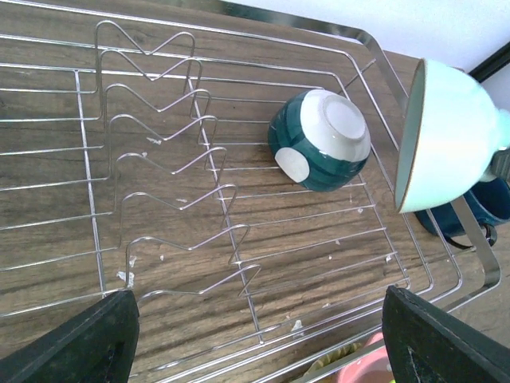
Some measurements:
Query: Keeping the cream-and-teal bowl at (317, 135) where it is, which way must the dish rack at (144, 185) be moved to reach it, right or left?
(A) left
(B) right
Result: B
Query: Which way, left or right, should the mug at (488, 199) be dragged across the image to reach the cream-and-teal bowl at (317, 135)?
(A) left
(B) right
Result: A
Query: Is the cream-and-teal bowl at (317, 135) too big across to fit between gripper fingers set to 30 centimetres?
(A) No
(B) Yes
Result: A
Query: Using the cream-and-teal bowl at (317, 135) as the origin, is the mug up or down along the image's vertical axis?
(A) up
(B) down
Result: B
